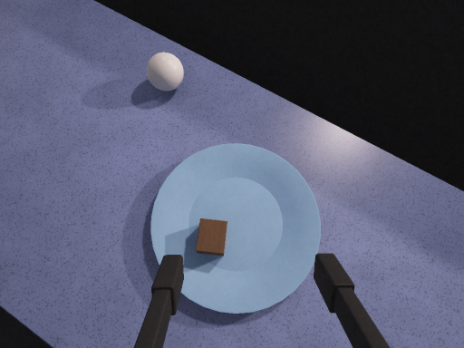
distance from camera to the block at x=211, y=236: 0.400 meters
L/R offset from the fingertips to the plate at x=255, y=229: Right: 0.035 meters
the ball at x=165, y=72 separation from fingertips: 0.434 meters
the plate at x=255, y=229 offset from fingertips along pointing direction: 0.292 meters
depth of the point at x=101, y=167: 0.475 meters
